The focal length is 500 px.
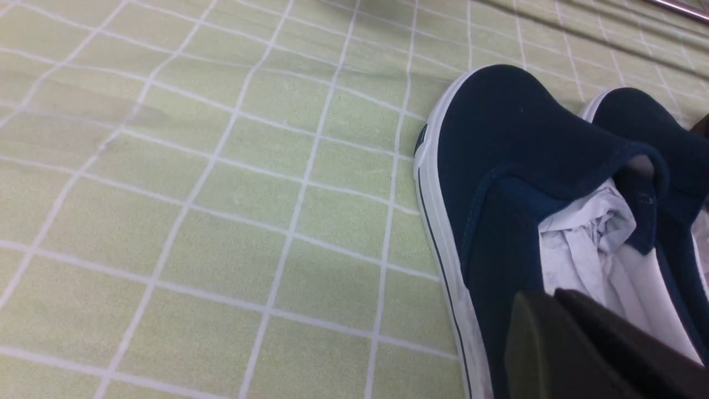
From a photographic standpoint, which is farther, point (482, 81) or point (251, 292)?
point (482, 81)

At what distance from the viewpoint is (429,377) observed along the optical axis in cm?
21.8

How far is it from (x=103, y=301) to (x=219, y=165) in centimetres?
9.1

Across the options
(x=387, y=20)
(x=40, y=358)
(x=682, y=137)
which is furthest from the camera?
(x=387, y=20)

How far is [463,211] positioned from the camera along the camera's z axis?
24.4 cm

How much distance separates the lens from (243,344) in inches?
8.12

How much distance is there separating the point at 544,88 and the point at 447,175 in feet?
0.300

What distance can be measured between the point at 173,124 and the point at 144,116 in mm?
16

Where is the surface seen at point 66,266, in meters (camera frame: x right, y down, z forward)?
(-0.120, 0.025, 0.208)

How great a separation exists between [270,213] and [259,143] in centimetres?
5.1

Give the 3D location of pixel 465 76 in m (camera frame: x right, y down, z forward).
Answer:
(0.069, -0.082, 0.319)

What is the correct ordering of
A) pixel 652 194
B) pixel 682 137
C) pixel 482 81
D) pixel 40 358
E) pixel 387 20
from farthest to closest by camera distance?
1. pixel 387 20
2. pixel 482 81
3. pixel 682 137
4. pixel 652 194
5. pixel 40 358

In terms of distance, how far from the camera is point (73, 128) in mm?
256

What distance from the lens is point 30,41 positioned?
0.290m

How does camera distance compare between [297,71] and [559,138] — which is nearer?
[559,138]

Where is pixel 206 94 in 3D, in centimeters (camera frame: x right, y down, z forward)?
(-8.9, -6.6, 29.8)

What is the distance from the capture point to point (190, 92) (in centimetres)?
29.5

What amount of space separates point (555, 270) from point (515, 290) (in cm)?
4.9

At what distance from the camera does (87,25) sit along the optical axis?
0.312m

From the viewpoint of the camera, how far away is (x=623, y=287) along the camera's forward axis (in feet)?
0.731

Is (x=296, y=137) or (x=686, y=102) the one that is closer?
(x=296, y=137)

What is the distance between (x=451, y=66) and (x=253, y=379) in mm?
286

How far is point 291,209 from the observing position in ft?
0.847
